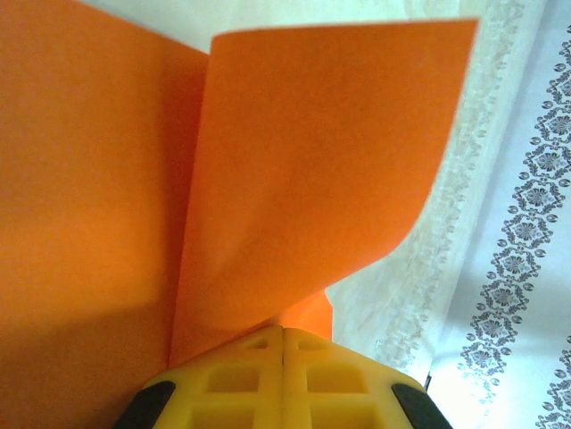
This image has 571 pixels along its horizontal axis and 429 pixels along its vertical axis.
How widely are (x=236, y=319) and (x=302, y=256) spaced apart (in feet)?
0.067

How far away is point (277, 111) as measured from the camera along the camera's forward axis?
61 mm

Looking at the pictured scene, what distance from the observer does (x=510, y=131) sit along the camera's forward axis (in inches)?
23.47

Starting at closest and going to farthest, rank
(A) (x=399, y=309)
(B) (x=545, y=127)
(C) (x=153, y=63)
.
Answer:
1. (C) (x=153, y=63)
2. (A) (x=399, y=309)
3. (B) (x=545, y=127)

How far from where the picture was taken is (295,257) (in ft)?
0.244

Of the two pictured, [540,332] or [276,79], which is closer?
[276,79]

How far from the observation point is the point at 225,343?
0.080 meters

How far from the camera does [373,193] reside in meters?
0.068

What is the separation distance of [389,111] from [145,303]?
5.3 cm

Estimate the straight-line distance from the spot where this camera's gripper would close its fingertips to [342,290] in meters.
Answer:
0.049

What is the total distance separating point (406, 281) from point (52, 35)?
0.751 feet

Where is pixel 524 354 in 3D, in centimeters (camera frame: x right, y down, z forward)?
(41.4, 23.1, 58.8)

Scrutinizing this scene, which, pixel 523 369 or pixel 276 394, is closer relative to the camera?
pixel 276 394

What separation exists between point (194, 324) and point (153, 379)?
0.012 m

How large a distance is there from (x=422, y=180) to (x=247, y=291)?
0.042 meters

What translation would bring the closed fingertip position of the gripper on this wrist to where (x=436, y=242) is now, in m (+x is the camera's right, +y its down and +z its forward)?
(0.131, -0.013, 0.201)

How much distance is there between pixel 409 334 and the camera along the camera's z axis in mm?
307

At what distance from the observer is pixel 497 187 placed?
60.7cm

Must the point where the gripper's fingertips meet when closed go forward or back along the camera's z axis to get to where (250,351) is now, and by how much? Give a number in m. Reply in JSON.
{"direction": "back", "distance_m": 0.017}

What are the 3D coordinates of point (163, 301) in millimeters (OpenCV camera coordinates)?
(-21, 15, 64)

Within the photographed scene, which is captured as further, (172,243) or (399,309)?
(399,309)

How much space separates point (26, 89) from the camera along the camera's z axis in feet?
0.124

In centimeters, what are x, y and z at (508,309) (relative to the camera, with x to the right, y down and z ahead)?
(39.6, 15.9, 60.0)

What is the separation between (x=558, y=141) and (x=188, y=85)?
2.294 ft

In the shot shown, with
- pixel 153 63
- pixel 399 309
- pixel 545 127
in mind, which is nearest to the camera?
pixel 153 63

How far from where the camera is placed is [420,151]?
0.211 ft

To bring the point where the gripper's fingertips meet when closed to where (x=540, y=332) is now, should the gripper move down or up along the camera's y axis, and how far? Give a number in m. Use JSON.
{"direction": "down", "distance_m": 0.156}
